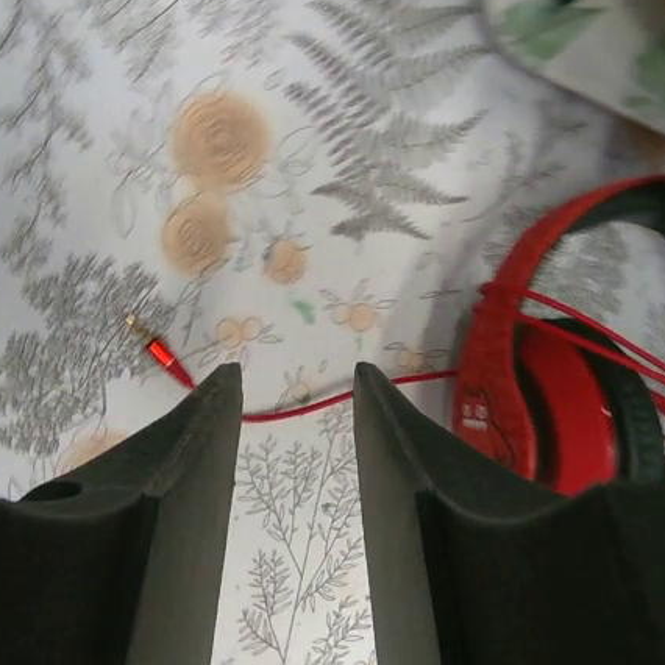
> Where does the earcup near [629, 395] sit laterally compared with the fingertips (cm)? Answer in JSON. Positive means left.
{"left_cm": -13.4}
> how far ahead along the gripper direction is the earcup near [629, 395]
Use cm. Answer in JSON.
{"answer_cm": 4.7}
